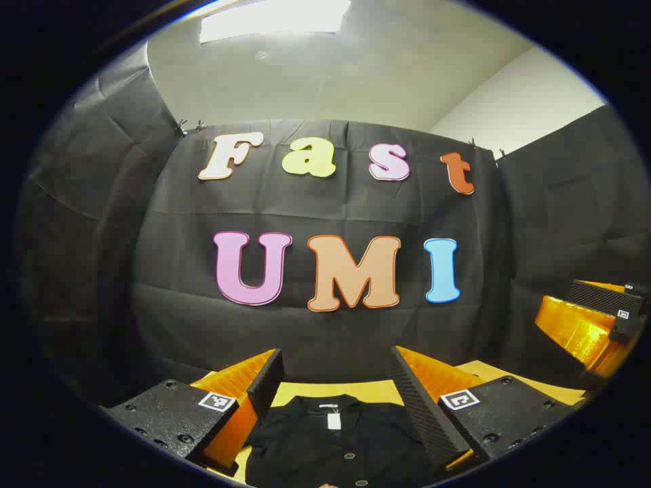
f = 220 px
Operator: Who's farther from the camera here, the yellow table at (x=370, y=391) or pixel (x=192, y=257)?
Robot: Pixel (x=192, y=257).
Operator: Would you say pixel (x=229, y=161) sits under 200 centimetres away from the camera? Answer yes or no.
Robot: yes
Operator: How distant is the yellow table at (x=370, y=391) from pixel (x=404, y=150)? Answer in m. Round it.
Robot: About 1.12 metres, straight-line.
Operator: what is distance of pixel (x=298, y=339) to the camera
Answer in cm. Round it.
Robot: The camera is 65 centimetres from pixel (x=298, y=339).
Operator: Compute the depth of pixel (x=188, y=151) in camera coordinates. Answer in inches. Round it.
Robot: Depth: 34 inches.
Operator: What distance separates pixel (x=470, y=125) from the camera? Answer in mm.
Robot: Pixel (x=470, y=125) sits about 1313 millimetres away.
